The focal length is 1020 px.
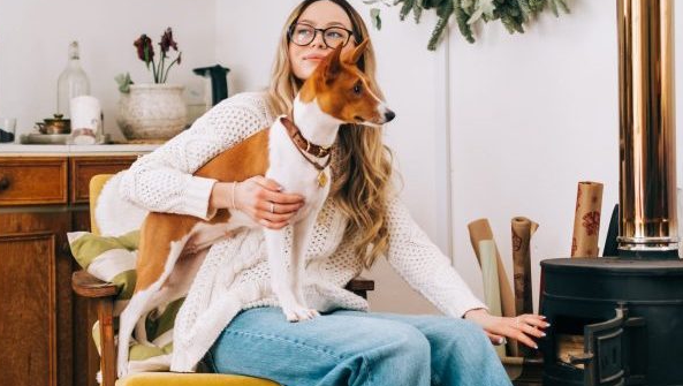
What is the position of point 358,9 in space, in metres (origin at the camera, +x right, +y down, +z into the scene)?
(0.06, -0.59, 3.29)

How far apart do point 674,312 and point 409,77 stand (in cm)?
138

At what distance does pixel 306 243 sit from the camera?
1.94m

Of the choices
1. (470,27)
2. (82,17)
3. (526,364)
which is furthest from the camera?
(82,17)

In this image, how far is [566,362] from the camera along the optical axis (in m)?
2.19

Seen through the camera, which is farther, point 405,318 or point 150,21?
point 150,21

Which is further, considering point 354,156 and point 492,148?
point 492,148

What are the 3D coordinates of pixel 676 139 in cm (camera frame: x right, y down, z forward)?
(80, -13, 242)

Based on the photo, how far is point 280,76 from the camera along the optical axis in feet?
6.94

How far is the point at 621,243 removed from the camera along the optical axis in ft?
7.32

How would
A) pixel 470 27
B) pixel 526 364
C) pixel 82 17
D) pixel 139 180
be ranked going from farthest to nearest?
pixel 82 17 > pixel 470 27 > pixel 526 364 > pixel 139 180

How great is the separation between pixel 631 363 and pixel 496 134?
1047 millimetres

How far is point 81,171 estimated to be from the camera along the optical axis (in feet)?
10.3

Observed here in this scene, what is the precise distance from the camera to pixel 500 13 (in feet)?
9.10

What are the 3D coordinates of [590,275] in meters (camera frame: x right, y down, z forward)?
(0.50, 0.17, 2.06)

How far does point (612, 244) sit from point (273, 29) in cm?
166

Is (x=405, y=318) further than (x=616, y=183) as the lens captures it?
No

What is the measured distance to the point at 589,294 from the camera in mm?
2074

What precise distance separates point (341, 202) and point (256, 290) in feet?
0.88

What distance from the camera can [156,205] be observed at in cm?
199

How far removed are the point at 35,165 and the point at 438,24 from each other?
126 cm

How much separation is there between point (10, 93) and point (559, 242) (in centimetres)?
191

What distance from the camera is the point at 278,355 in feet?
6.19
